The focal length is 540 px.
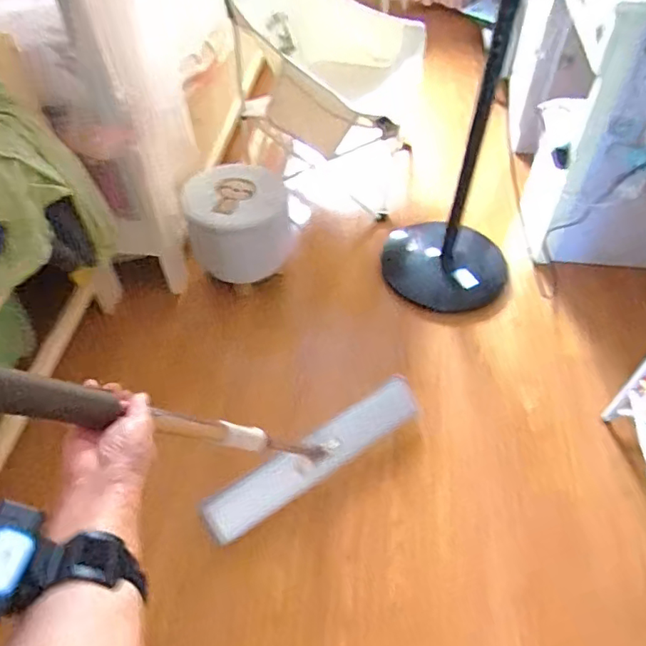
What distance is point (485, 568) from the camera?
1066 millimetres

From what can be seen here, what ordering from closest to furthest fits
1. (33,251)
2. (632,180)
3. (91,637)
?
(91,637) → (33,251) → (632,180)

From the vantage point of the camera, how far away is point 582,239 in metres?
1.497

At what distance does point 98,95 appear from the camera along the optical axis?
3.744ft

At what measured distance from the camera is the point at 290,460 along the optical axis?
1.109m

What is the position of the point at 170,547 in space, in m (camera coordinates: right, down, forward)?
(-0.316, 0.465, 1.110)

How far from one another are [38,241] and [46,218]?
0.267ft

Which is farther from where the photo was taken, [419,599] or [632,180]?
[632,180]

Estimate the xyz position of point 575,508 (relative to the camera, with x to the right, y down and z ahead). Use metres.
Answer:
(0.564, 0.413, 1.199)

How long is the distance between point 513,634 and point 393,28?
1.774 metres

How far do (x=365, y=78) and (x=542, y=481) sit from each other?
4.532ft

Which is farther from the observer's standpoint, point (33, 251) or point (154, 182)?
point (154, 182)

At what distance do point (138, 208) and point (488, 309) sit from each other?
38.72 inches

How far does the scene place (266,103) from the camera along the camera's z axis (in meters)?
1.565

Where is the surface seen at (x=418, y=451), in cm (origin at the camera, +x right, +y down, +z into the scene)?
(20.8, 28.1, 117.3)

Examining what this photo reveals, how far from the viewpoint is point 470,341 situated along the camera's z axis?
57.31 inches

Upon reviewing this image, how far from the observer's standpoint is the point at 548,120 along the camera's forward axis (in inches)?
62.20

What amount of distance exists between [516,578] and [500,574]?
0.039 m

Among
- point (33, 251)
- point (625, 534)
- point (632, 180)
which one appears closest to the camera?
point (33, 251)

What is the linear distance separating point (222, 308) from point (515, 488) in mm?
888

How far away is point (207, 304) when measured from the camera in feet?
4.987

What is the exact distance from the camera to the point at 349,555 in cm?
110.5

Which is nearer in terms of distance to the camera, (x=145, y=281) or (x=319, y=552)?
(x=319, y=552)
